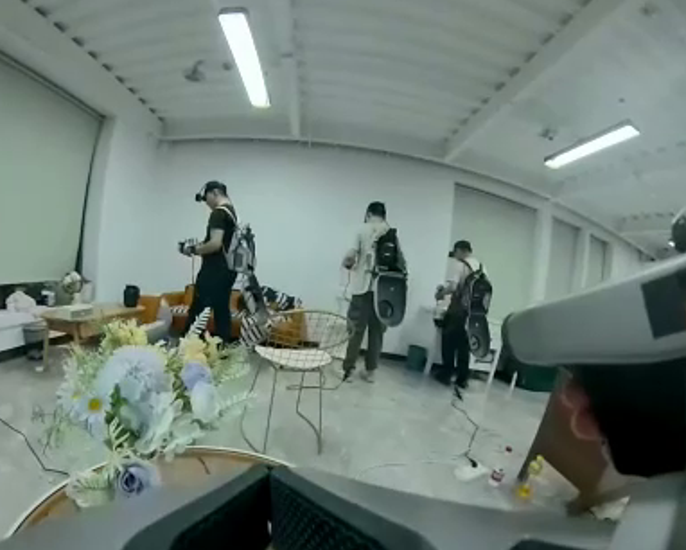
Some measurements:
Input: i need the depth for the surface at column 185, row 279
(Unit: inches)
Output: Close to 126.0 in.
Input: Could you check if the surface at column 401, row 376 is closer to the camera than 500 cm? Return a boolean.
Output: true
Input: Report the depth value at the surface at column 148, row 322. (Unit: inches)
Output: About 87.0 in from the camera.
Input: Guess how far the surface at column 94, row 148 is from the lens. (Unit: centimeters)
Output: Depth: 216.9 cm.
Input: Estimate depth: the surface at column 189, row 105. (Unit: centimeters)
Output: Around 281.0 cm.
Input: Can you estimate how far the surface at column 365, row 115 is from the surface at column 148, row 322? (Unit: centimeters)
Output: Around 335.4 cm, point to point.
